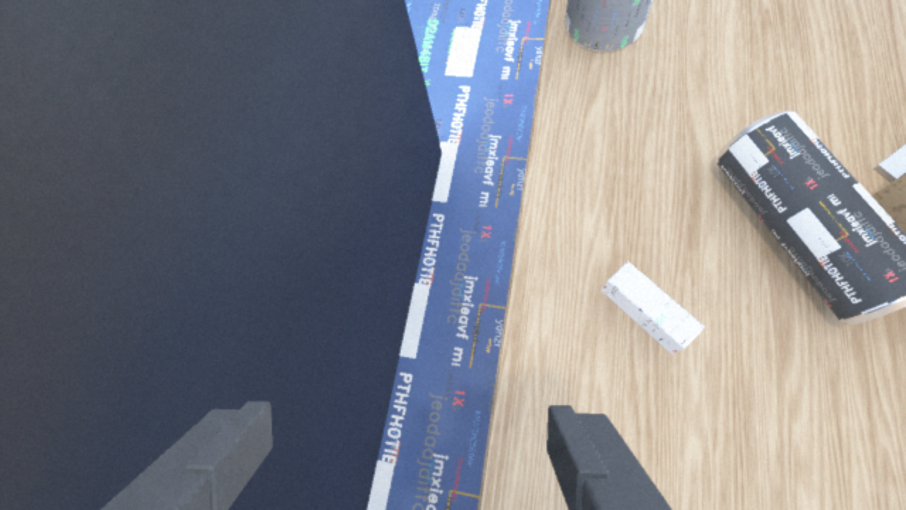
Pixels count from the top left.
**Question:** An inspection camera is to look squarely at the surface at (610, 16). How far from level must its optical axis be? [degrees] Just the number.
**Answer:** 0

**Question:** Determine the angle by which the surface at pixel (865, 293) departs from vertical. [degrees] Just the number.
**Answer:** 36

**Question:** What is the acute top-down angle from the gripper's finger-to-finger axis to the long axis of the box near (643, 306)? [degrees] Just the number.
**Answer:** 47

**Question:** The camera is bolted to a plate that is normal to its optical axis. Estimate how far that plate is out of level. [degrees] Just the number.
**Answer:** 21

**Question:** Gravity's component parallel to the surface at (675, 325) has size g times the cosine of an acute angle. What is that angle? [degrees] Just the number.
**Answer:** 90

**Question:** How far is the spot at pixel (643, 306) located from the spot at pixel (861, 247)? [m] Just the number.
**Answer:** 0.121

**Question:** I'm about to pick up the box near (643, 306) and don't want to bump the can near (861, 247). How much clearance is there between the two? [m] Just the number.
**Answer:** 0.075

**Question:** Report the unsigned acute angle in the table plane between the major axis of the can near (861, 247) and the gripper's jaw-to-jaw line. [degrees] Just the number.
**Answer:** 66

